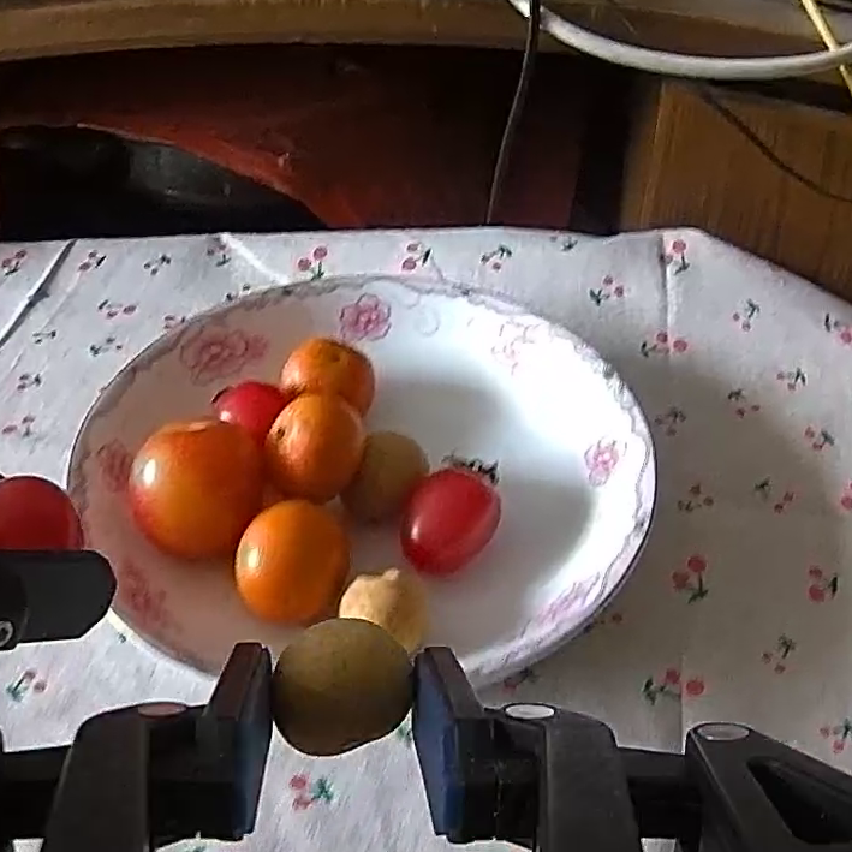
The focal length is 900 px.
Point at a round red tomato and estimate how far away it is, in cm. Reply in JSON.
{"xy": [453, 512], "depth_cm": 25.6}
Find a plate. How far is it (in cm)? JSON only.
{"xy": [474, 376], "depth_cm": 31.7}
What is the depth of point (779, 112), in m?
0.309
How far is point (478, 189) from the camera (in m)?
0.470
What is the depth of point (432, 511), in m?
0.257
